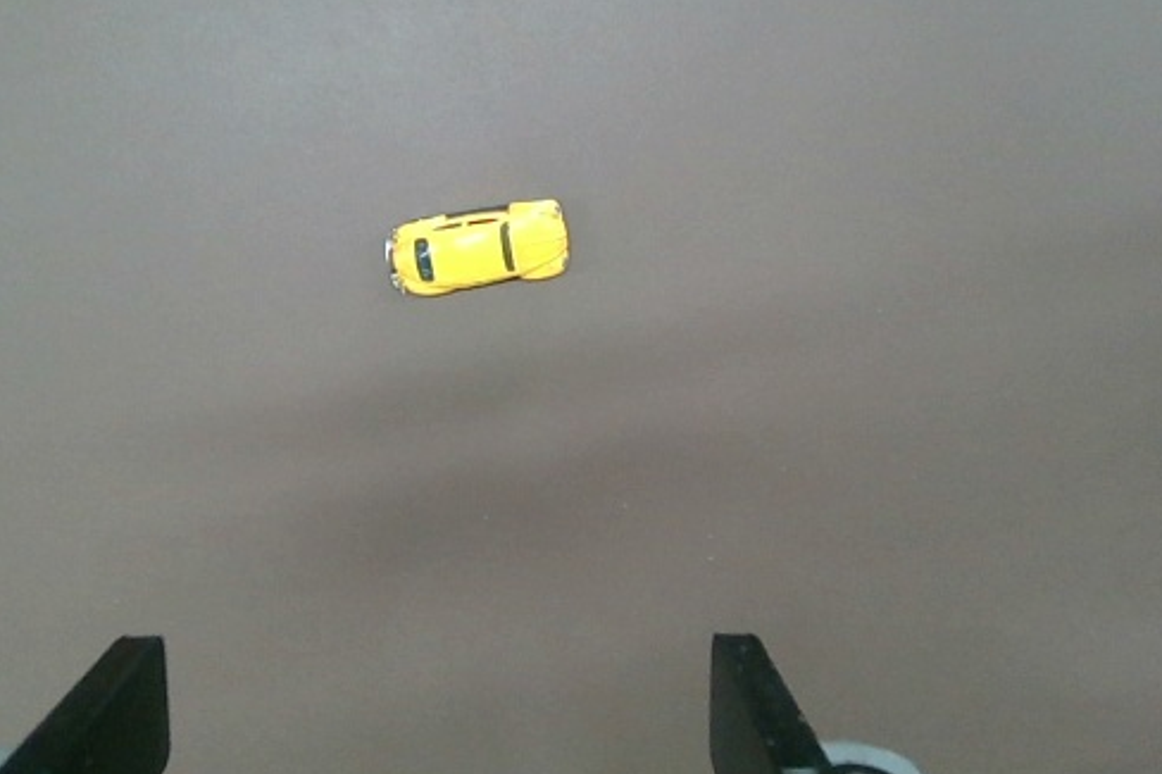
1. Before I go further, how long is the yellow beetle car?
107 millimeters
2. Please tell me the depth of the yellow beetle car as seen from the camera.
548 millimeters
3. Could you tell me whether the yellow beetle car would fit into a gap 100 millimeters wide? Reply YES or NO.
YES
